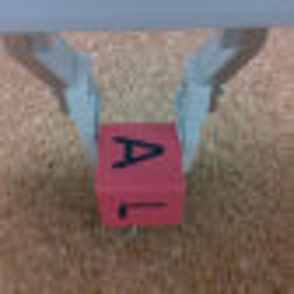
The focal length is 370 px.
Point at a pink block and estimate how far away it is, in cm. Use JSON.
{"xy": [141, 176], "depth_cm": 15.4}
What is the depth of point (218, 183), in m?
0.185
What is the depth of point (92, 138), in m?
0.163
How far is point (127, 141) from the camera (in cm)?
16.3
